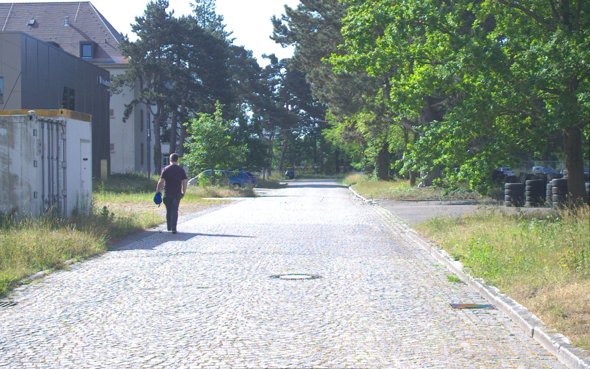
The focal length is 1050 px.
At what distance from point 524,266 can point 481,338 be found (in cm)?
430

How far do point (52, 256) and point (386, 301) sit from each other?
620cm

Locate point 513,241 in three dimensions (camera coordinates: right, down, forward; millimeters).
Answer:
(3319, 913, 15883)

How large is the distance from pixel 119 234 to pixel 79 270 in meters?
6.05

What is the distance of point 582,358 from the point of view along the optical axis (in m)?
8.20

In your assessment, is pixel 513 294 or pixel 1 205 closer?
pixel 513 294

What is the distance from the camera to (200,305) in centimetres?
1183

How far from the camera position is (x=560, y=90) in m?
24.1

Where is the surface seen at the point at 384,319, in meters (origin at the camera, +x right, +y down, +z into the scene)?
(0.94, 1.41, 10.81)

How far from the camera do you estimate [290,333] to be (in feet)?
32.2

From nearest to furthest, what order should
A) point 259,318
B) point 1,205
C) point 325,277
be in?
point 259,318 → point 325,277 → point 1,205

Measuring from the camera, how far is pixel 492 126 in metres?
26.4

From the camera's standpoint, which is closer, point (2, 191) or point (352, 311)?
point (352, 311)

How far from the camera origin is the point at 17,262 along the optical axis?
634 inches

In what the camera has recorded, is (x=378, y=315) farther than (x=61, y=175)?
No

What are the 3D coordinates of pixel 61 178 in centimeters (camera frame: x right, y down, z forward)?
(-505, -5, 2301)

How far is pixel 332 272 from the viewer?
15.6 meters

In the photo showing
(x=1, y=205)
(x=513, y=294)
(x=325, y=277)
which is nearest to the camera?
(x=513, y=294)

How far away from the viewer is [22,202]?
2170 cm

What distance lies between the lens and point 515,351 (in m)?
9.08

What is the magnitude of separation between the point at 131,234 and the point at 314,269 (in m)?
8.00

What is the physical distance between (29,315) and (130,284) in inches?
109

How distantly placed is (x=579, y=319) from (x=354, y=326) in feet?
7.04
